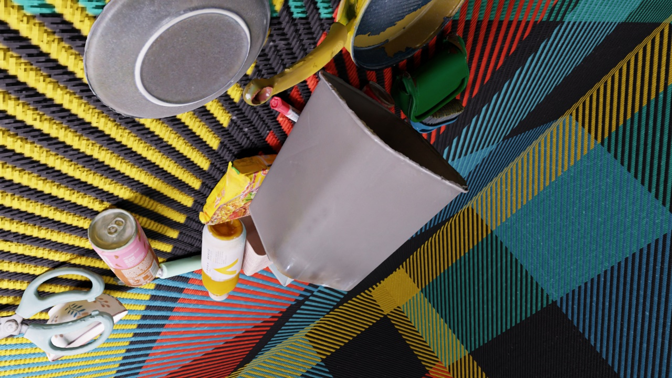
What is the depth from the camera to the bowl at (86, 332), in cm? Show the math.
Edge pixels: (45, 352), (125, 307)
Real size across the line of sight ≈ 13.0 cm
Apparent size = √((125 - 45)² + (352 - 307)²) = 92 px
Focal length ≈ 480 px
Distance from the camera = focal length · real size / apparent size = 480 · 13.0 / 92 = 67.8 cm
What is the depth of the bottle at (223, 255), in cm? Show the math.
Edge pixels: (225, 221), (221, 300)
Real size across the line of sight ≈ 13.4 cm
Apparent size = √((225 - 221)² + (300 - 221)²) = 79 px
Distance from the camera = focal length · real size / apparent size = 480 · 13.4 / 79 = 81.4 cm
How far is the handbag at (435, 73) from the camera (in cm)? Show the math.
Edge pixels: (396, 105), (465, 48)
Real size across the line of sight ≈ 14.7 cm
Apparent size = √((465 - 396)² + (105 - 48)²) = 89 px
Distance from the camera = focal length · real size / apparent size = 480 · 14.7 / 89 = 79.3 cm
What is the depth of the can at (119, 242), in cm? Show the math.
Edge pixels: (98, 214), (153, 279)
Real size across the line of sight ≈ 11.1 cm
Apparent size = √((153 - 98)² + (279 - 214)²) = 85 px
Distance from the camera = focal length · real size / apparent size = 480 · 11.1 / 85 = 62.7 cm
